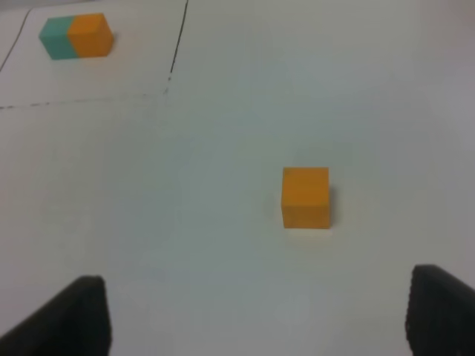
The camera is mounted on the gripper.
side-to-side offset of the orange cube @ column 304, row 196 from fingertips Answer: For the orange cube @ column 304, row 196: 6.0 cm right.
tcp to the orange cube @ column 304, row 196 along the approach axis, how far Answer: Estimated 24.2 cm.
